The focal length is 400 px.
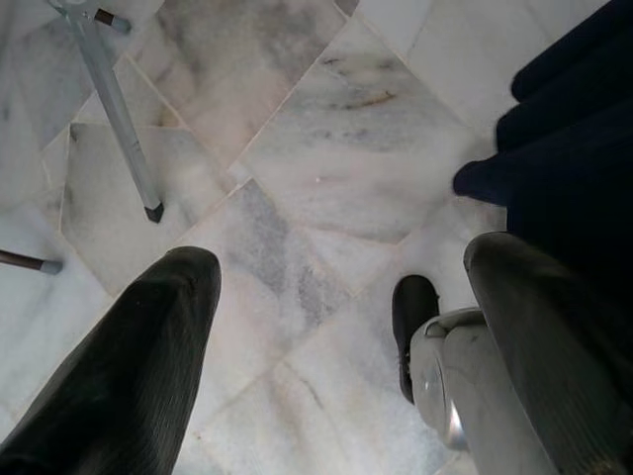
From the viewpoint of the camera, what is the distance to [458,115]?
2.123 feet

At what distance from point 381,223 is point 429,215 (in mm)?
77

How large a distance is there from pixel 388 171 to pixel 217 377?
44.0cm

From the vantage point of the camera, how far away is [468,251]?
10.7 cm

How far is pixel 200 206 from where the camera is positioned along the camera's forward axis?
0.695 metres

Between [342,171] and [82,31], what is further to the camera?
[342,171]

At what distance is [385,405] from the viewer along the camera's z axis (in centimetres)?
61.9

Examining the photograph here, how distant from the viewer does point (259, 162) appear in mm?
686

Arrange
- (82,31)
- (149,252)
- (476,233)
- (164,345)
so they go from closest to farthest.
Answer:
(164,345) < (82,31) < (476,233) < (149,252)

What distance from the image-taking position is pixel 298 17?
0.702 meters

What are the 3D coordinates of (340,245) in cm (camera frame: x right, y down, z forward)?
(3.1, 1.6, 65.2)

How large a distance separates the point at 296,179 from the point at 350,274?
182 millimetres

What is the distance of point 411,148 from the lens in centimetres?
65.2

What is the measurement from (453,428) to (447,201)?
1.406ft

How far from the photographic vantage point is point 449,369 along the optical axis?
0.812ft

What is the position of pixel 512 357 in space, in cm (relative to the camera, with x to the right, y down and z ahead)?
(3.8, 2.4, 8.0)

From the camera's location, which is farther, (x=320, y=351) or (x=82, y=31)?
(x=320, y=351)

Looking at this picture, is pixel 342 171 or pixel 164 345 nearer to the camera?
pixel 164 345

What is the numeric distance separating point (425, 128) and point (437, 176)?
0.083 meters

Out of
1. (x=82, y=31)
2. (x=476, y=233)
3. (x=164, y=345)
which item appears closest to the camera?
(x=164, y=345)

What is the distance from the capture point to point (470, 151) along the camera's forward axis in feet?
2.095

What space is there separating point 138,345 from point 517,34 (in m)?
0.763

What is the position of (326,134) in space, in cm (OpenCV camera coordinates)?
(0.9, -17.1, 67.5)
